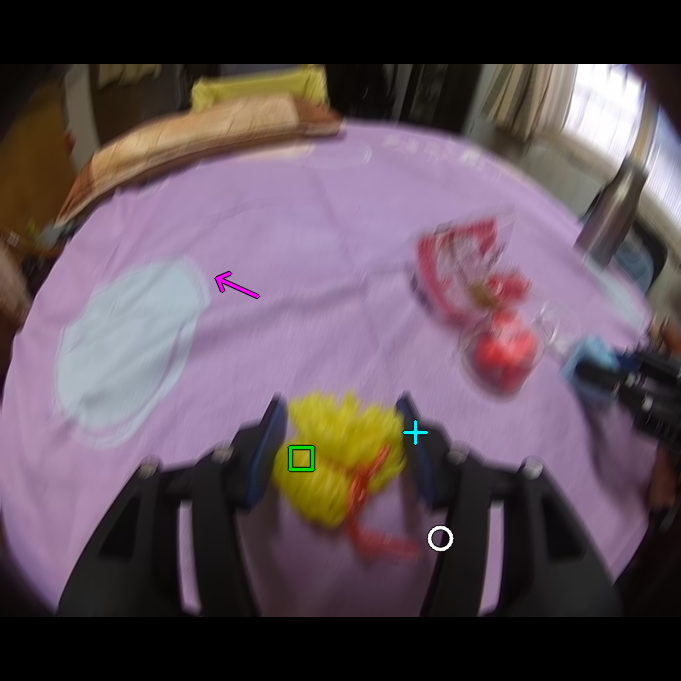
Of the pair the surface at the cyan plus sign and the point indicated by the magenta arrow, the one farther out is the point indicated by the magenta arrow.
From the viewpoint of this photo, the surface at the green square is 9 centimetres away.
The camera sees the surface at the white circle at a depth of 9 centimetres.
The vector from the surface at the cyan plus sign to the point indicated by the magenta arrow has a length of 17 centimetres.
